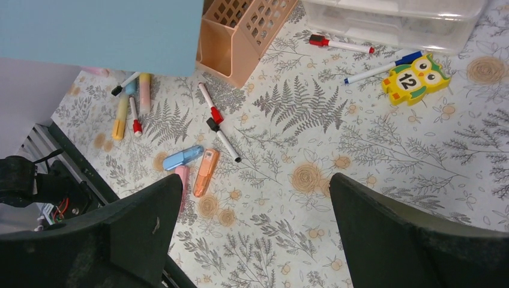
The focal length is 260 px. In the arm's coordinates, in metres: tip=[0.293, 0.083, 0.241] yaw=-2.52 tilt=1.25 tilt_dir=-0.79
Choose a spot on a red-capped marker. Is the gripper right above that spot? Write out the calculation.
Red-capped marker: pixel (317, 39)
Spot straight below the gripper: (329, 212)
Offset right in the picture ≈ 0.008 m (measured in the arm's xy plane; from this camera angle, the point appears left of the landing spot)
Offset up in the picture ≈ 0.276 m
Picture right, in the arm's axes = (cos(yaw), sin(yaw)) = (cos(-2.52), sin(-2.52)) = (-0.813, -0.582)
Picture up, in the arm's axes = (-sin(yaw), cos(yaw)) = (0.582, -0.813)
Move = offset right × picture right + offset up × picture up = 0.008 × (-0.813, -0.582) + 0.276 × (0.582, -0.813) = (0.154, -0.229) m
Goal = tip + move = (0.293, 0.083) + (0.154, -0.229) = (0.447, -0.146) m
Length of the move = √(0.154² + (-0.229)²) = 0.276 m
Lined up (within 0.02 m)? 0.276 ≥ 0.02, so no
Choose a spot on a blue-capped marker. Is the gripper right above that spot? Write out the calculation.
Blue-capped marker: pixel (407, 59)
Spot straight below the gripper: (329, 212)
Offset right in the picture ≈ 0.126 m
Offset up in the picture ≈ 0.199 m
Picture right, in the arm's axes = (cos(yaw), sin(yaw)) = (cos(-2.52), sin(-2.52)) = (-0.813, -0.582)
Picture up, in the arm's axes = (-sin(yaw), cos(yaw)) = (0.582, -0.813)
Move = offset right × picture right + offset up × picture up = 0.126 × (-0.813, -0.582) + 0.199 × (0.582, -0.813) = (0.013, -0.235) m
Goal = tip + move = (0.293, 0.083) + (0.013, -0.235) = (0.306, -0.152) m
Length of the move = √(0.013² + (-0.235)²) = 0.235 m
Lined up (within 0.02 m)? 0.235 ≥ 0.02, so no
